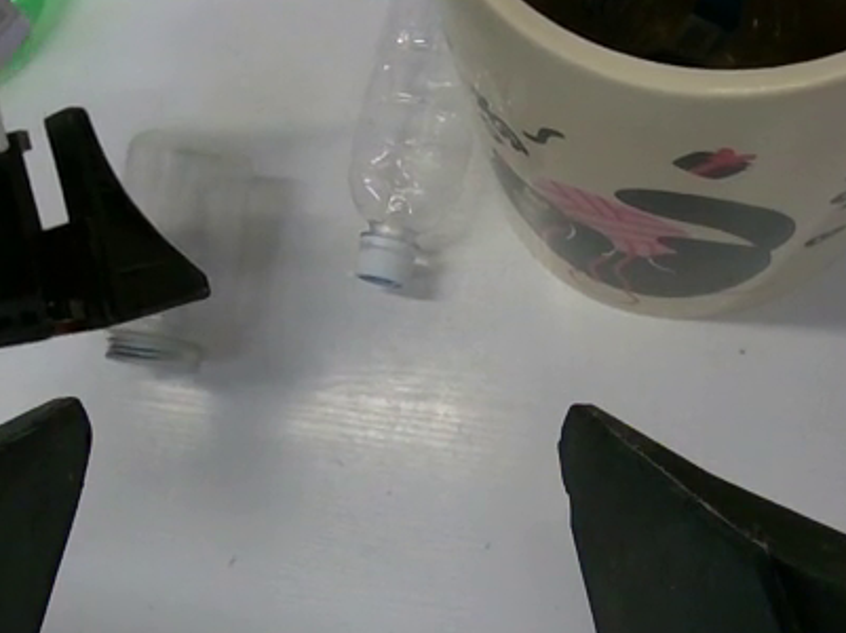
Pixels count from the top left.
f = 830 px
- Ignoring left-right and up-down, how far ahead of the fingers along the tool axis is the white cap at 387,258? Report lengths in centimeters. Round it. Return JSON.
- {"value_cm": 22}
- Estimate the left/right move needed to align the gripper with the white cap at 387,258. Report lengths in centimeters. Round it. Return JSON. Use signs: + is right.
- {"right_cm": 2}
